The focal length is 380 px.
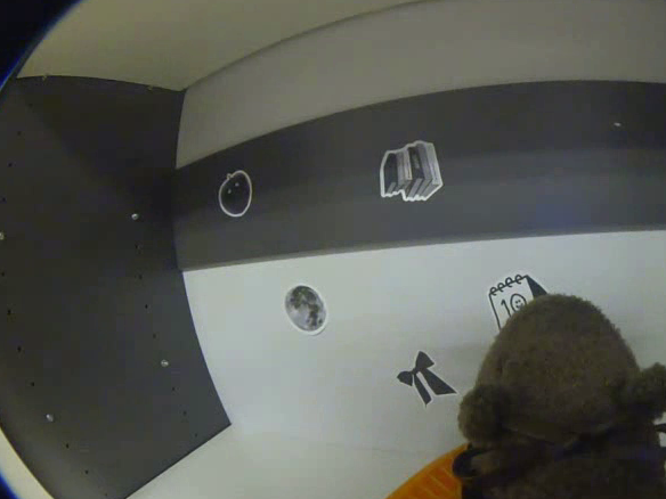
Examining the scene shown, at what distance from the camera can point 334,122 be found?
10.99 inches

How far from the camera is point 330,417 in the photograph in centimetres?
30.6

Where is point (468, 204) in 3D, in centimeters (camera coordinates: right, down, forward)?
(8.8, -3.5, 22.9)

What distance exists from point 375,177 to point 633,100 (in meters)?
0.20

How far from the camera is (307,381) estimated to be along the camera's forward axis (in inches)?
12.29

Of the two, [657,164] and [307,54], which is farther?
[307,54]

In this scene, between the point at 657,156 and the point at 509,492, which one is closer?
the point at 509,492

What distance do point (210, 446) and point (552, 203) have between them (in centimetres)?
43.0

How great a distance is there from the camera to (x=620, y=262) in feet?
0.58

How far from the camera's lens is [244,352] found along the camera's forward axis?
0.35 meters

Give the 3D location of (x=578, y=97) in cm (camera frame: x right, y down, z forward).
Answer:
(15.0, -12.7, 18.6)

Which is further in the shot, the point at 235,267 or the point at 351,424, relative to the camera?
the point at 235,267

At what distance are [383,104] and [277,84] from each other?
0.390ft

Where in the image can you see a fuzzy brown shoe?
(567, 412)

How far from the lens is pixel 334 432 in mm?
306

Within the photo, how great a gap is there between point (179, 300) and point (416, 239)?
0.27 meters

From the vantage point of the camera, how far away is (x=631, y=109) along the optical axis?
167 mm

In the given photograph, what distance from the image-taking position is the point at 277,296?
0.32 meters
